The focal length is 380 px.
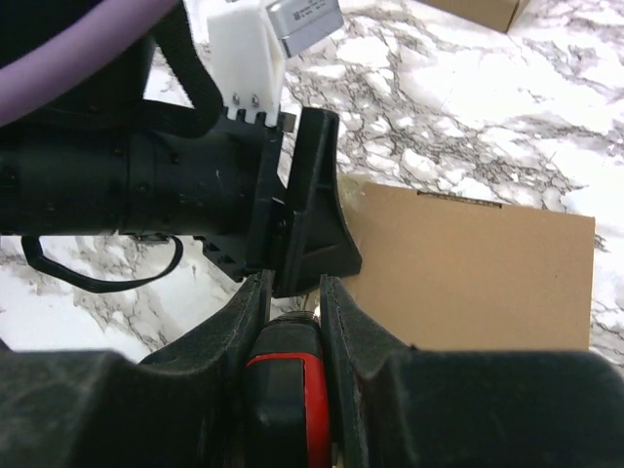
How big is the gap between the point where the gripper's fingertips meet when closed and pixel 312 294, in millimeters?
119

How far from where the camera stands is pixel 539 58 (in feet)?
1.21

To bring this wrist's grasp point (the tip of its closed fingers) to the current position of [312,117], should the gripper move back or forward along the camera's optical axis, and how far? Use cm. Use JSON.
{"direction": "forward", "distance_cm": 3.9}

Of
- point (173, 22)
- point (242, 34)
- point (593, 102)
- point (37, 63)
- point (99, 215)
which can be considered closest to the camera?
point (37, 63)

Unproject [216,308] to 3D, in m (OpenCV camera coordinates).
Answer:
(-0.089, 0.065, 0.346)

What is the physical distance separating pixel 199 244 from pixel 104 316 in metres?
0.11

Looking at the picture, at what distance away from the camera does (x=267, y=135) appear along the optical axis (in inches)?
7.04

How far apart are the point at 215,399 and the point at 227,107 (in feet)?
0.55

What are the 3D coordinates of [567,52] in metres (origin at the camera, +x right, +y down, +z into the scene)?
(0.245, -0.179, 0.366)

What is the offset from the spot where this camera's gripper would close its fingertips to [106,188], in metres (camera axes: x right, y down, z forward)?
(-0.076, -0.038, 0.001)

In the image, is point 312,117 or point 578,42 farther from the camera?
point 578,42

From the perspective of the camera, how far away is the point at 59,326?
1.205 feet

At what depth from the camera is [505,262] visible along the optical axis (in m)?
0.26

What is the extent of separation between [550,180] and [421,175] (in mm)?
110

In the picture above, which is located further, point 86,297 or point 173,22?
point 86,297

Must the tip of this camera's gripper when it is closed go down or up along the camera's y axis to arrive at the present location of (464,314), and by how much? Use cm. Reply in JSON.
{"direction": "down", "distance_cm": 3.2}

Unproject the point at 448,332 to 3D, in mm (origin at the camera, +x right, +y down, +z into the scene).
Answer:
(88, 63, 251)

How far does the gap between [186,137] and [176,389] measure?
0.14 metres

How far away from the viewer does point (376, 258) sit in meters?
0.27

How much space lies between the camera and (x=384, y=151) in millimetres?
365

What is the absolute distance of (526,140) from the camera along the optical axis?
345mm

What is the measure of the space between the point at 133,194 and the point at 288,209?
73 millimetres

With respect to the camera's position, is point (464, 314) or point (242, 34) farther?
point (464, 314)

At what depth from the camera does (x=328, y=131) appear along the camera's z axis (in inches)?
7.40

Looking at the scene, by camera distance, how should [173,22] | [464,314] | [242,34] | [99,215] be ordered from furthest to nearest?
[464,314] → [242,34] → [99,215] → [173,22]

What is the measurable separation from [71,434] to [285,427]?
1.94 inches

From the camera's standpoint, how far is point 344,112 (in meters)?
0.39
